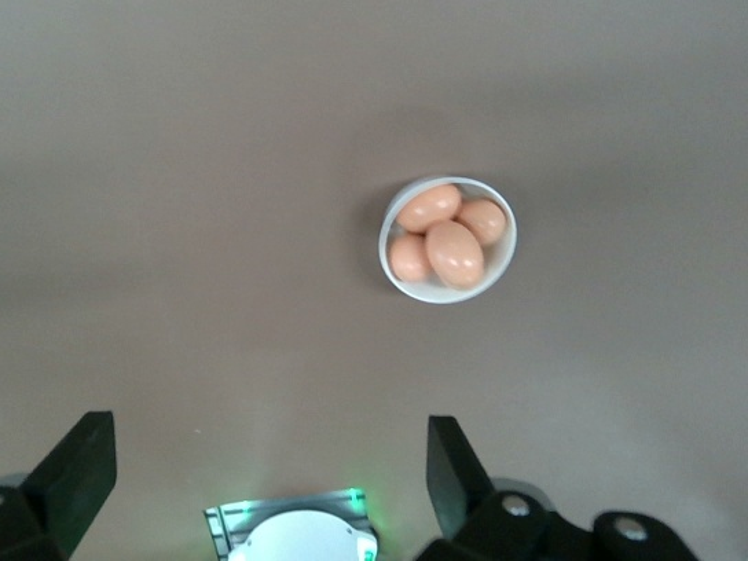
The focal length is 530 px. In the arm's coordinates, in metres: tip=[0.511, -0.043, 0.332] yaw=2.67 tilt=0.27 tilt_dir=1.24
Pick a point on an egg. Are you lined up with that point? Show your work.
Egg: at (453, 248)
Where the gripper would land: (280, 160)
Gap right in the image ≈ 0.140 m
Gap up in the image ≈ -0.060 m
Image right, in the arm's axes = (cos(yaw), sin(yaw)) = (cos(2.67), sin(2.67)) = (-0.891, 0.454)
Image up, in the arm's axes = (-sin(yaw), cos(yaw)) = (-0.454, -0.891)
Move = gap right * image right + gap up * image up = 0.140 * (-0.891, 0.454) + (-0.060) * (-0.454, -0.891) = (-0.098, 0.117) m
Goal = tip + move = (0.511, -0.043) + (-0.098, 0.117) = (0.413, 0.074) m
Distance to move = sqrt((-0.098)^2 + 0.117^2) = 0.153 m
Lined up (within 0.02 m)? 0.153 >= 0.02, so no
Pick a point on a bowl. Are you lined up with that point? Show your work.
Bowl: at (432, 292)
Where the gripper would land: (280, 160)
Gap right in the image ≈ 0.135 m
Gap up in the image ≈ -0.115 m
Image right, in the arm's axes = (cos(yaw), sin(yaw)) = (cos(2.67), sin(2.67)) = (-0.891, 0.454)
Image up, in the arm's axes = (-sin(yaw), cos(yaw)) = (-0.454, -0.891)
Move = gap right * image right + gap up * image up = 0.135 * (-0.891, 0.454) + (-0.115) * (-0.454, -0.891) = (-0.068, 0.164) m
Goal = tip + move = (0.511, -0.043) + (-0.068, 0.164) = (0.443, 0.121) m
Distance to move = sqrt((-0.068)^2 + 0.164^2) = 0.178 m
Lined up (within 0.02 m)? 0.178 >= 0.02, so no
